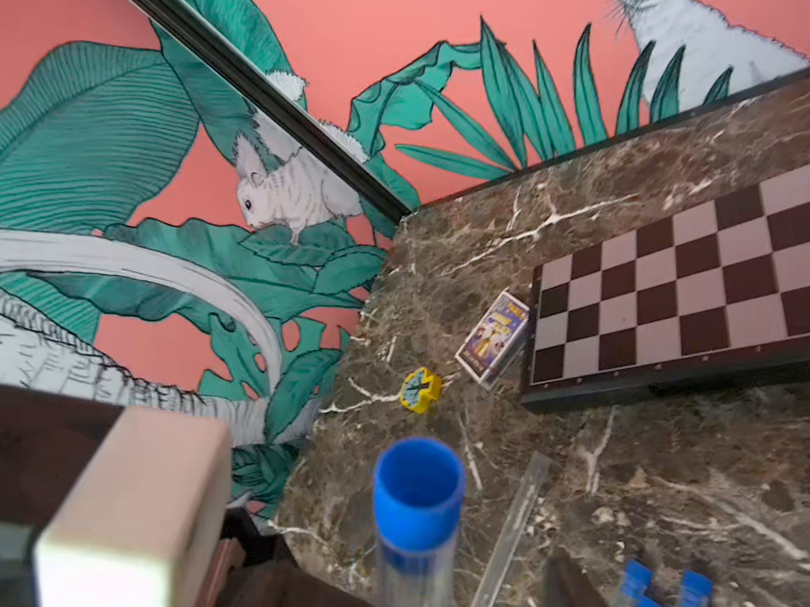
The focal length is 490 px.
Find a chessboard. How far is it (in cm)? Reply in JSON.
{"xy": [796, 280], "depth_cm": 31.9}
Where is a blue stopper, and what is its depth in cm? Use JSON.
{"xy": [693, 600], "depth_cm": 29.1}
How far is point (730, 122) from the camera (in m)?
0.455
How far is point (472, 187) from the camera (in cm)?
78.4
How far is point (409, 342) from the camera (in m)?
0.670
